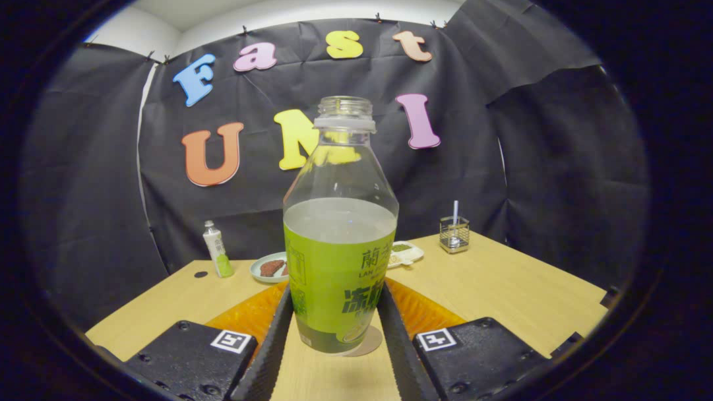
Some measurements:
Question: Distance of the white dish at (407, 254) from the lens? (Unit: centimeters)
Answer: 57.5 centimeters.

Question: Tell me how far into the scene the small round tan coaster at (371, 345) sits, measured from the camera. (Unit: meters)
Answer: 0.251 meters.

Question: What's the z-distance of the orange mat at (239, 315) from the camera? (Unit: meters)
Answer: 0.086 meters.

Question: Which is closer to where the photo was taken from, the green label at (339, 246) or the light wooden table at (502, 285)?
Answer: The green label.

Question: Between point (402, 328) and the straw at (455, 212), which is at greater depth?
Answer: The straw at (455, 212).

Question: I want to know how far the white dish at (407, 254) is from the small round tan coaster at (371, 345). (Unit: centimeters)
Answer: 35.4 centimeters.

